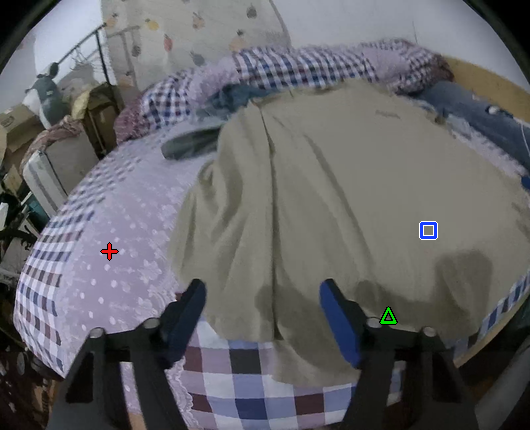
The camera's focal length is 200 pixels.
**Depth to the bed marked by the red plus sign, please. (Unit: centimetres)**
Roughly 20.8cm from the viewpoint.

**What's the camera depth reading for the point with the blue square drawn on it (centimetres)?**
16.2cm.

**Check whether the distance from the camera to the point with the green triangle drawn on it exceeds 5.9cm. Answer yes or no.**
Yes

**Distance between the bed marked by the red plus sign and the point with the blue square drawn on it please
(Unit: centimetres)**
It comes to 37.5cm.

